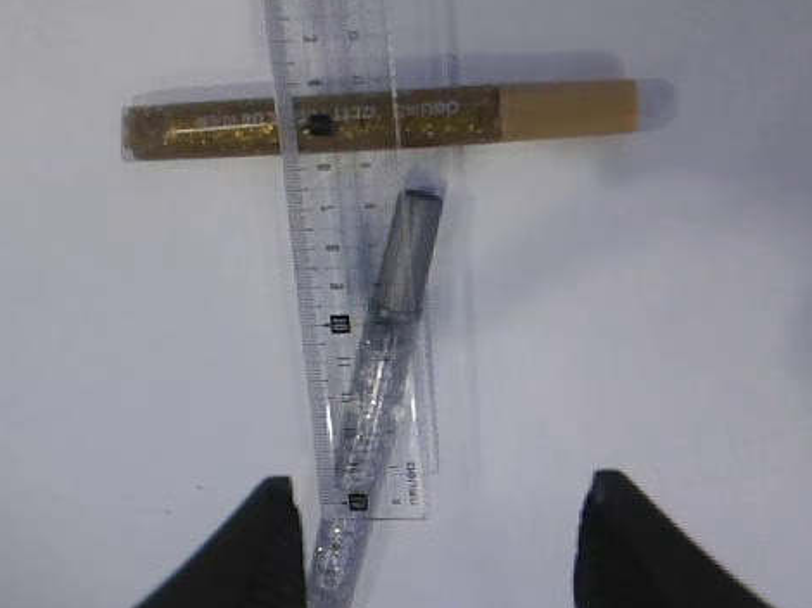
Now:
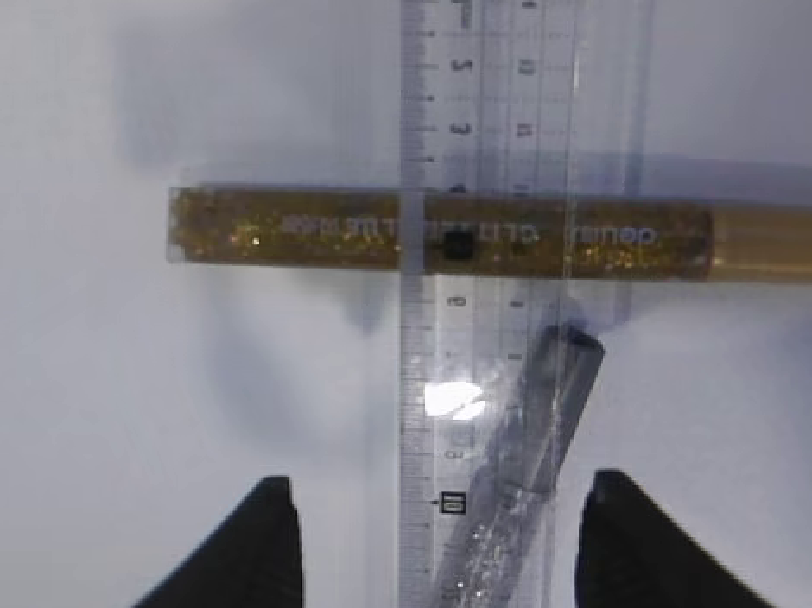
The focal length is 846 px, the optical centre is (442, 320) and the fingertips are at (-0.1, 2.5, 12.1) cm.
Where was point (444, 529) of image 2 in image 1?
[336, 346]
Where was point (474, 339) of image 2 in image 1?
[339, 195]
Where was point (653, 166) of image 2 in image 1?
[464, 61]
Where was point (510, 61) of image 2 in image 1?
out of view
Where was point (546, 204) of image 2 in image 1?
[378, 89]
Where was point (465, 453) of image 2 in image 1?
[344, 284]
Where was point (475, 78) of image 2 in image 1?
[316, 1]
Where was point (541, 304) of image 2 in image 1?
[383, 163]
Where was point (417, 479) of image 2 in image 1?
[311, 308]
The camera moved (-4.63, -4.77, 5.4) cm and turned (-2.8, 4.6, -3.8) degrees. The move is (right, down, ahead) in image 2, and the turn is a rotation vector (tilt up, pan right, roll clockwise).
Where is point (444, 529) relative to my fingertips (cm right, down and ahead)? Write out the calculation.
Same point in image 1: (336, 346)
Lens distortion: small
Corrected for the turn = (336, 346) rotated by (2.8, -4.6, 3.8) degrees = (266, 295)
Parallax in y = 295 − 529 = -234 px
Pixels from centre = 295 − 320 = -25 px
Depth = (focal length × move down − pixels from centre × move ahead) ÷ parallax = (846 × (-4.77) − (-25) × 5.4) ÷ (-234) = (-4035.42 − (-135)) ÷ (-234) = -3900.42 ÷ (-234) = 16.7 cm
Right of the camera = (x − centre x) × depth ÷ focal length = (444 − 442) × 16.7 ÷ 846 = 0.0 cm
Down from the camera = (y − centre y) × depth ÷ focal length = (529 − 320) × 16.7 ÷ 846 = 4.1 cm
Offset = (right, down, depth) − fingertips = (0.0, 4.1, 16.7) − (-0.1, 2.5, 12.1) = (0.1, 1.6, 4.6) cm
Between the fingers? no
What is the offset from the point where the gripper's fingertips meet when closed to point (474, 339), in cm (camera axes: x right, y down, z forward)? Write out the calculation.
Same point in image 1: (339, 195)
Lens distortion: small
Corrected for the turn = (339, 195) rotated by (2.8, -4.6, 3.8) degrees = (278, 142)
Parallax in y = 142 − 339 = -197 px
Pixels from centre = 142 − 320 = -178 px
Depth = (focal length × move down − pixels from centre × move ahead) ÷ parallax = (846 × (-4.77) − (-178) × 5.4) ÷ (-197) = (-4035.42 − (-961.2)) ÷ (-197) = -3074.22 ÷ (-197) = 15.6 cm
Right of the camera = (x − centre x) × depth ÷ focal length = (474 − 442) × 15.6 ÷ 846 = 0.6 cm
Down from the camera = (y − centre y) × depth ÷ focal length = (339 − 320) × 15.6 ÷ 846 = 0.4 cm
Offset = (right, down, depth) − fingertips = (0.6, 0.4, 15.6) − (-0.1, 2.5, 12.1) = (0.7, -2.1, 3.5) cm
Between the fingers? no
